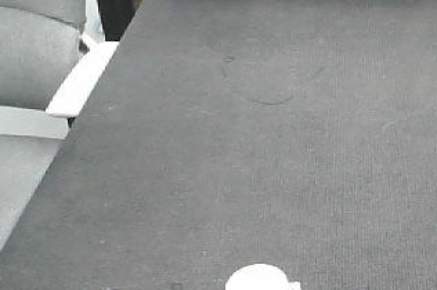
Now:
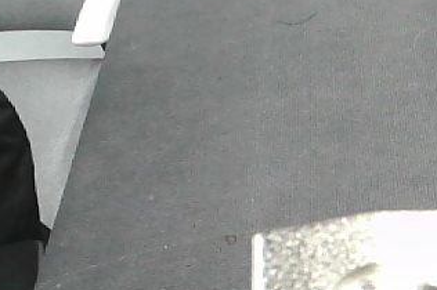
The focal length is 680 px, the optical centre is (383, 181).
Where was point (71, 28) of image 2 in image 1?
[46, 105]
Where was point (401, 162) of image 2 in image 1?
[358, 232]
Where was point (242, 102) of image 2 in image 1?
[208, 165]
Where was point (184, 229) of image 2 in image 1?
[130, 274]
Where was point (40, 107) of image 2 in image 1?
[0, 178]
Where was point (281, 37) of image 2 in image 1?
[255, 114]
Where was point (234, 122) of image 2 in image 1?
[197, 181]
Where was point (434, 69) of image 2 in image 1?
[398, 155]
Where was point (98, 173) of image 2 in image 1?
[52, 214]
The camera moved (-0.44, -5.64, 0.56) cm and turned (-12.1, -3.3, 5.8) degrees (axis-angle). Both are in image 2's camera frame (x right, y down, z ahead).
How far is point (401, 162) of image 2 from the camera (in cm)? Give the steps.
Same point in image 1: (358, 232)
Lens distortion: small
Without the rotation = (358, 232) rotated by (12.1, 3.3, -5.8) degrees = (395, 88)
Parallax in y = 88 - 162 = -74 px
Pixels from centre = 88 - 181 = -93 px
Depth = (focal length * move down - pixels from centre * move ahead) / parallax = (680 * (-5.64) - (-93) * 0.56) / (-74) = (-3835.2 - (-52.08)) / (-74) = -3783.12 / (-74) = 51.1 cm
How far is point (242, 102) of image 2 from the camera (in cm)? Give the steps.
Same point in image 1: (208, 165)
Lens distortion: small
Without the rotation = (208, 165) rotated by (12.1, 3.3, -5.8) degrees = (237, 36)
Parallax in y = 36 - 102 = -66 px
Pixels from centre = 36 - 181 = -145 px
Depth = (focal length * move down - pixels from centre * move ahead) / parallax = (680 * (-5.64) - (-145) * 0.56) / (-66) = (-3835.2 - (-81.2)) / (-66) = -3754 / (-66) = 56.9 cm
